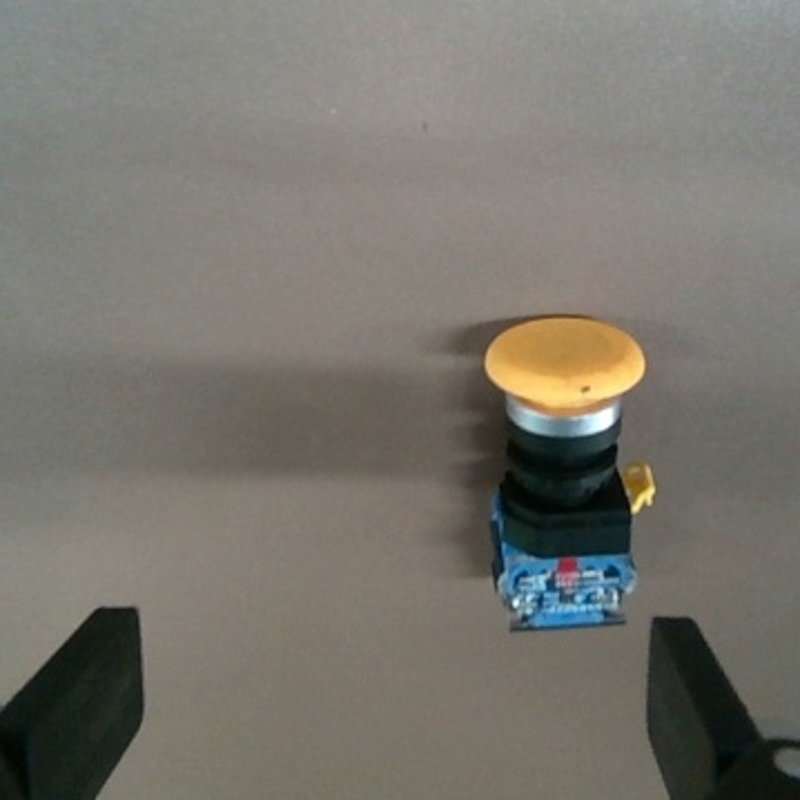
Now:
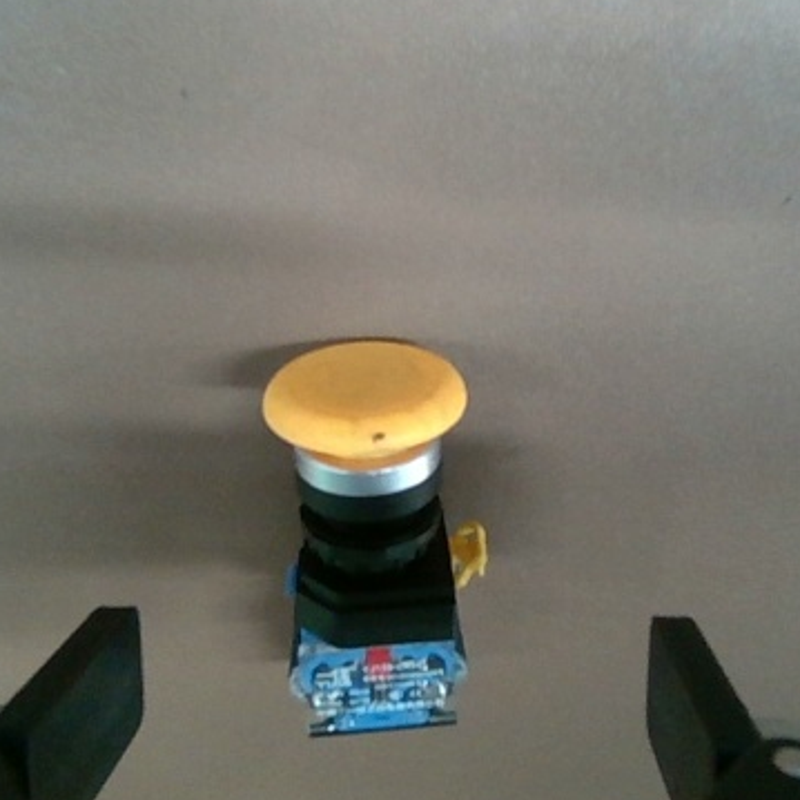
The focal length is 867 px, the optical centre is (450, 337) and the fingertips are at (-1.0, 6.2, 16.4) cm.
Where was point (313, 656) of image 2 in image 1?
[515, 564]
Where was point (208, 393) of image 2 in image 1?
[432, 357]
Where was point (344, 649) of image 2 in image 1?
[541, 559]
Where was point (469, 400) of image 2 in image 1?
[646, 364]
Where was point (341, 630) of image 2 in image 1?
[540, 543]
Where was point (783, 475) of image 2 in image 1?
out of view
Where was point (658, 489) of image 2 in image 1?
[791, 438]
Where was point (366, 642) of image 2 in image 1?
[559, 554]
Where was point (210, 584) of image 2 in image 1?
[430, 501]
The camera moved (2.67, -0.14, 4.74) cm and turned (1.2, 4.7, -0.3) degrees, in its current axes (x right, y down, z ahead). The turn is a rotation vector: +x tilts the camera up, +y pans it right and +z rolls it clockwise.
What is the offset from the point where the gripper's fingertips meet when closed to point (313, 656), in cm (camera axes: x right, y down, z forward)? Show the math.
In image 1: (515, 564)
Lens distortion: small
With the camera's turn undone = (515, 564) rotated by (-1.2, -4.7, 0.3) degrees = (443, 583)
Shift in x = 443 − 313 = 130 px
Pixels from centre = 443 − 450 = -7 px
Depth = (focal length × move right − pixels from centre × move ahead) / shift = (867 × 2.67 − (-7) × 4.74) / 130 = (2314.89 − (-33.18)) / 130 = 2348.07 / 130 = 18.1 cm
Right of the camera = (x − centre x) × depth / focal length = (313 − 450) × 18.1 / 867 = -2.9 cm
Down from the camera = (y − centre y) × depth / focal length = (656 − 337) × 18.1 / 867 = 6.7 cm
Offset = (right, down, depth) − fingertips = (-2.9, 6.7, 18.1) − (-1.0, 6.2, 16.4) = (-1.9, 0.5, 1.7) cm
Is that point where the fingertips would close? no
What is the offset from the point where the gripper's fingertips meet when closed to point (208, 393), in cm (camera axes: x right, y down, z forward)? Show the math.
In image 1: (432, 357)
Lens distortion: small
With the camera's turn undone = (432, 357) rotated by (-1.2, -4.7, 0.3) degrees = (360, 375)
Shift in x = 360 − 208 = 152 px
Pixels from centre = 360 − 450 = -90 px
Depth = (focal length × move right − pixels from centre × move ahead) / shift = (867 × 2.67 − (-90) × 4.74) / 152 = (2314.89 − (-426.6)) / 152 = 2741.49 / 152 = 18.0 cm
Right of the camera = (x − centre x) × depth / focal length = (208 − 450) × 18.0 / 867 = -5.0 cm
Down from the camera = (y − centre y) × depth / focal length = (393 − 337) × 18.0 / 867 = 1.2 cm
Offset = (right, down, depth) − fingertips = (-5.0, 1.2, 18.0) − (-1.0, 6.2, 16.4) = (-4.0, -5.0, 1.6) cm
Is that point where the fingertips would close? no
